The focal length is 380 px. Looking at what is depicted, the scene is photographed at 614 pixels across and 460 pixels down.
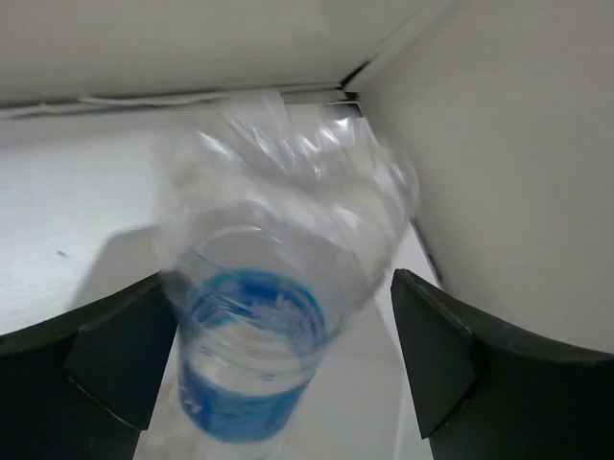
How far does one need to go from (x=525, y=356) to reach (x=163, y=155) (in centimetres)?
52.6

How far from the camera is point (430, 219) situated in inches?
31.92

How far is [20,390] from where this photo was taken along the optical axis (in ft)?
0.21

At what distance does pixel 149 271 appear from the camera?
46.4 cm

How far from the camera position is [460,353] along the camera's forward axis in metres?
0.09

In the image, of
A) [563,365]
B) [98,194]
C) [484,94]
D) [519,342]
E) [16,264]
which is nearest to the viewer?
[563,365]

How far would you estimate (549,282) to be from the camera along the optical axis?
25.98 inches

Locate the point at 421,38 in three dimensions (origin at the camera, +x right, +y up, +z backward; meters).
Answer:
(0.229, 0.366, -0.700)

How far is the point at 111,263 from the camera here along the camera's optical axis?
1.457ft

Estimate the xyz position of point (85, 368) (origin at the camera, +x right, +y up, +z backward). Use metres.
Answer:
(-0.048, -0.030, -0.083)

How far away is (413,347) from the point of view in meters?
0.12

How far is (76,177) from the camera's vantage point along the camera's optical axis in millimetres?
452

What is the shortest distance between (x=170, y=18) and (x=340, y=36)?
0.28 metres

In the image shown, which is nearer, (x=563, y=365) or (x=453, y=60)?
(x=563, y=365)

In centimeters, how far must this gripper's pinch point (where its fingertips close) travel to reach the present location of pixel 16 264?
38.5

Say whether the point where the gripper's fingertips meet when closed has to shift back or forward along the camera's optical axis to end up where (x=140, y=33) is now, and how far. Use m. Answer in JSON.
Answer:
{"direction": "forward", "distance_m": 0.251}

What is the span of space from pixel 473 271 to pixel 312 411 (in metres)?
0.45

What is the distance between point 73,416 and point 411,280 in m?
0.10

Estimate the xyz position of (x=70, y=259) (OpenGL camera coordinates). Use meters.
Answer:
(-0.260, -0.029, -0.423)

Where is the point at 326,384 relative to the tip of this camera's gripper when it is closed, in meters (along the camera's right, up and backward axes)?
(0.044, -0.201, -0.391)

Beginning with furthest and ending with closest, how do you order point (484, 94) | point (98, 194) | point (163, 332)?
point (484, 94) → point (98, 194) → point (163, 332)

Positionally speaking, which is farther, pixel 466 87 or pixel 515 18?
pixel 466 87

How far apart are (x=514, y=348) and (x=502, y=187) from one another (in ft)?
2.27

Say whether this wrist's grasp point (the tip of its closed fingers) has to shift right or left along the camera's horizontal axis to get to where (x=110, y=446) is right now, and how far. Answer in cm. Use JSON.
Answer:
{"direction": "left", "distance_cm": 4.3}

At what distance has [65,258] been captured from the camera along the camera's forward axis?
42.1cm

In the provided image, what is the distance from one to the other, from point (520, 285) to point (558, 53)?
0.40 metres

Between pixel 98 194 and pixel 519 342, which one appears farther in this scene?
pixel 98 194
